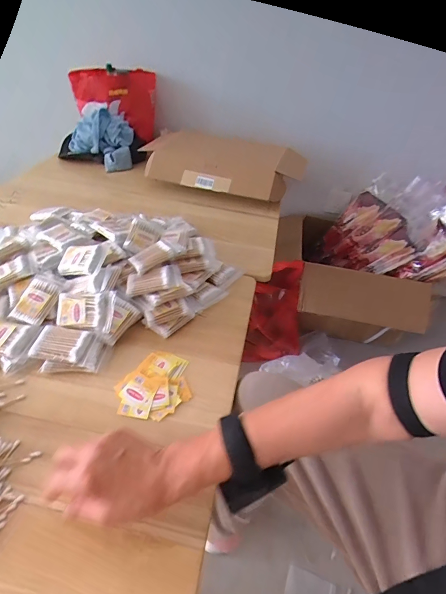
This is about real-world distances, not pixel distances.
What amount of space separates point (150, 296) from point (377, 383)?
38.3cm

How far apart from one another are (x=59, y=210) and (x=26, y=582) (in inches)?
27.50

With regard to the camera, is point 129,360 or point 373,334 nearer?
point 129,360

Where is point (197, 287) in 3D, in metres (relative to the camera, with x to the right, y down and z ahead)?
(-0.047, -0.017, 0.636)

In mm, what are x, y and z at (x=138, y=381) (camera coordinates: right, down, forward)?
(-122, 122, 499)

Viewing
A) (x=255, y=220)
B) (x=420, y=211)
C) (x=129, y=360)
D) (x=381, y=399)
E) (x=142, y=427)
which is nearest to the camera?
(x=381, y=399)

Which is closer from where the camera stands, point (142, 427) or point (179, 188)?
point (142, 427)

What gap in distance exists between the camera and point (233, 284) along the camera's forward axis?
0.690 m

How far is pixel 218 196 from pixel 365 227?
571 millimetres

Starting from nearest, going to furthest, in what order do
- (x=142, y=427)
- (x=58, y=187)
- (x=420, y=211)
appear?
(x=142, y=427) → (x=58, y=187) → (x=420, y=211)

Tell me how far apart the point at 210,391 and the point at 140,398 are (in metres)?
0.101

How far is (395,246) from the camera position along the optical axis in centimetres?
108.3

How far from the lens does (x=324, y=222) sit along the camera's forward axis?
1.337 meters

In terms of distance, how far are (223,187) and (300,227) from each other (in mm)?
447

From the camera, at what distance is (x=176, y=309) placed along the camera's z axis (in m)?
0.581

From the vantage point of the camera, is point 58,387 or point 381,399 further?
point 58,387

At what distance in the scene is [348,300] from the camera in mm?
1182

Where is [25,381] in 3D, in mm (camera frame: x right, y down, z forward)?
(-285, 121, 498)

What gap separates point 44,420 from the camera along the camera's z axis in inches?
18.00

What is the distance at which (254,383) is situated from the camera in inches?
20.68

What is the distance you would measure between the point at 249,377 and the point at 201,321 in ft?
0.464

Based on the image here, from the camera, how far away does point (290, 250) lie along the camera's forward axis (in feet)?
4.221

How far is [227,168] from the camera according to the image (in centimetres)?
115.7
